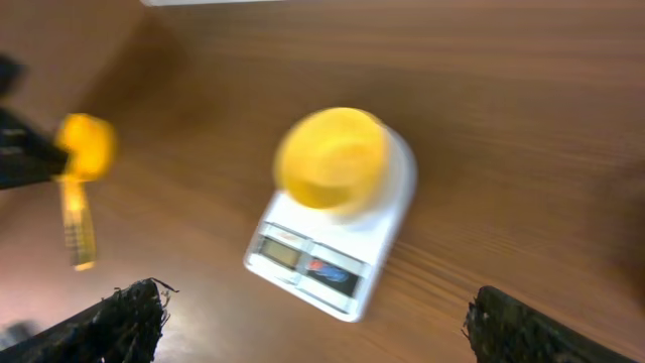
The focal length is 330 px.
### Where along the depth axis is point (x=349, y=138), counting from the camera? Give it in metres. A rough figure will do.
0.38 metres

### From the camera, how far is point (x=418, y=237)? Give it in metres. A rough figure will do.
0.35 metres

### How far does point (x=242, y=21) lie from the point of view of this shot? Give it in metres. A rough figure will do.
0.69 metres

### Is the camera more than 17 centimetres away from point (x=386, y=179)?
Yes

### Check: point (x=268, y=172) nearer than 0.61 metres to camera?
Yes

